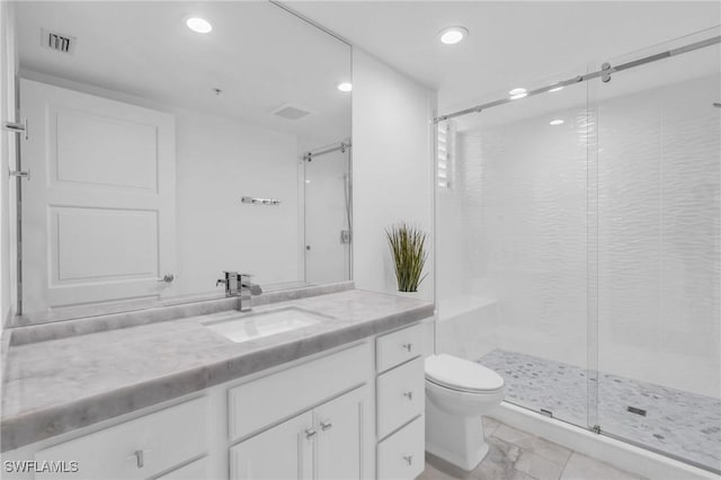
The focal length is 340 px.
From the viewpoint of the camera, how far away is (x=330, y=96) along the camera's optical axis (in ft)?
6.25

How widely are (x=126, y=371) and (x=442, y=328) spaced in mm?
2179

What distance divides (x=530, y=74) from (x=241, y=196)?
2.12 meters

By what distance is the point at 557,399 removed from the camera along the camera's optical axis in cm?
233

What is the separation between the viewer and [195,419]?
820 millimetres

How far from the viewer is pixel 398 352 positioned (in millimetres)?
1397

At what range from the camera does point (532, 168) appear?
112 inches

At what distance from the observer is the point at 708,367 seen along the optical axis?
2180 mm

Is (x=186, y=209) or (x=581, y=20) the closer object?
(x=186, y=209)

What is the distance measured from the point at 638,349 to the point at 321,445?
99.3 inches

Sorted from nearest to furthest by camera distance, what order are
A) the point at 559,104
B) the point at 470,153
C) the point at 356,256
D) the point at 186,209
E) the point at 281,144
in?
the point at 186,209
the point at 281,144
the point at 356,256
the point at 559,104
the point at 470,153

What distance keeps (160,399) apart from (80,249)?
0.70 metres

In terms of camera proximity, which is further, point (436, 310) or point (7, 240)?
point (436, 310)

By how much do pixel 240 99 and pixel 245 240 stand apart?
2.08ft

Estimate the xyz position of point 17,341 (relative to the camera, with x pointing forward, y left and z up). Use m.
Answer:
(0.99, 0.99, -0.29)

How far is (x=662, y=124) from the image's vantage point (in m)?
2.33

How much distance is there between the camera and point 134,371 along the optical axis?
2.59ft

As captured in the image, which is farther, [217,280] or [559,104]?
[559,104]

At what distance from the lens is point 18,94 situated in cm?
103

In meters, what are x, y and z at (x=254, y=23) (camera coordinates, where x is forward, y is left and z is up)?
(1.57, 0.48, 0.99)

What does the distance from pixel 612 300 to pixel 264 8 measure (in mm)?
2926

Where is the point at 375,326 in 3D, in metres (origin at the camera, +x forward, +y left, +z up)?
(1.26, -0.06, -0.32)

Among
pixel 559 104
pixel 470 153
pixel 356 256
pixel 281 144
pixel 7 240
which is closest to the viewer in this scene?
pixel 7 240
